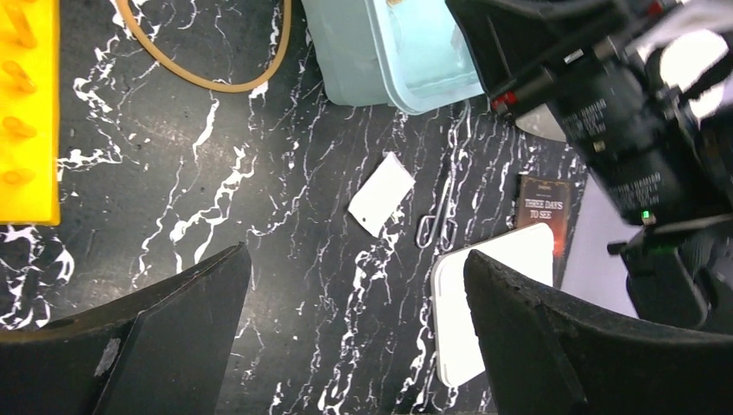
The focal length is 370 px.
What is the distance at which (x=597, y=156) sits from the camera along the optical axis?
239 mm

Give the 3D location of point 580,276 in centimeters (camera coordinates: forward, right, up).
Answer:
(78.9, 47.0, -13.8)

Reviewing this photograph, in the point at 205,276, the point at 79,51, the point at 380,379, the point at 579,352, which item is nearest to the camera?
the point at 579,352

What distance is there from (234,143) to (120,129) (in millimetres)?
97

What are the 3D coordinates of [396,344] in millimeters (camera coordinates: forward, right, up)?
(524, 51, -187)

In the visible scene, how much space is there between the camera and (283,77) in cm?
39.3

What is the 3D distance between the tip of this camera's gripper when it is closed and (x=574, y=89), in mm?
172

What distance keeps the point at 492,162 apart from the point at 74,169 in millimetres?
545

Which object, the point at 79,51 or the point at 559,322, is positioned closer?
the point at 559,322

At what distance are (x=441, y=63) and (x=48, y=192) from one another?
1.515 ft

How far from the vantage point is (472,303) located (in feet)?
0.455

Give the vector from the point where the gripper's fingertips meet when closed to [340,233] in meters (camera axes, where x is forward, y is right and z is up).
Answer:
(0.303, -0.021, -0.010)

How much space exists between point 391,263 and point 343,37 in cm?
28.7

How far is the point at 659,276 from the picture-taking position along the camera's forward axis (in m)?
0.225

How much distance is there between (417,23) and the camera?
0.486 meters

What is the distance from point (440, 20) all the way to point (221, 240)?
40.6 centimetres

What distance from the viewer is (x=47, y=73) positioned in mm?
274

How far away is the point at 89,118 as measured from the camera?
30.2cm

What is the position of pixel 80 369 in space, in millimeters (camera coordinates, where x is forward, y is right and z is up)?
(61, -46, -26)

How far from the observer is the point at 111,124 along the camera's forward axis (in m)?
0.311

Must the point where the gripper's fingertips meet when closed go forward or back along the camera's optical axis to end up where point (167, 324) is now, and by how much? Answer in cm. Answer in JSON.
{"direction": "back", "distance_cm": 6.1}

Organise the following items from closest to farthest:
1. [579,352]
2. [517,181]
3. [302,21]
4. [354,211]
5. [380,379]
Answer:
[579,352], [302,21], [354,211], [380,379], [517,181]

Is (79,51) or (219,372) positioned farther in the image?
(79,51)

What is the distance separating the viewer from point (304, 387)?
44.4cm

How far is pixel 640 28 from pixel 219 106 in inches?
12.90

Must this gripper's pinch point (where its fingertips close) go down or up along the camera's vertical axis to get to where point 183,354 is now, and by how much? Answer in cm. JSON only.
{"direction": "down", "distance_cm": 1.9}

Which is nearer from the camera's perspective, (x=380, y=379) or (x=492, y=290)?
(x=492, y=290)
